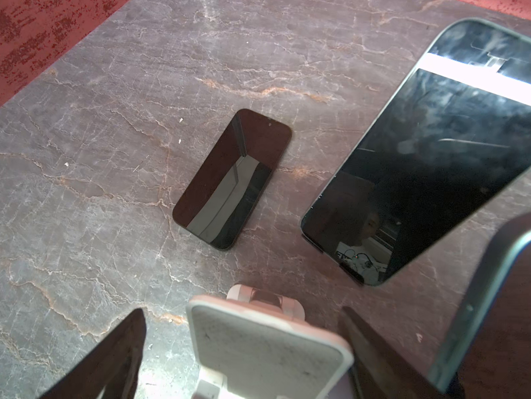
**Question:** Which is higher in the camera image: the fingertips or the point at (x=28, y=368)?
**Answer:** The fingertips.

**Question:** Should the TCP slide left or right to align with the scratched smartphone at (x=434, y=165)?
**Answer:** Right.

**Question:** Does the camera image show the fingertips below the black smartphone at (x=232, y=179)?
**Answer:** Yes.

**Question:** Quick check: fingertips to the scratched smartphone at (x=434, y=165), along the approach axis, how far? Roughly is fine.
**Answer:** 2 inches.

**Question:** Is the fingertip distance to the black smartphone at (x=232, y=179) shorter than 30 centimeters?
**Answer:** Yes.

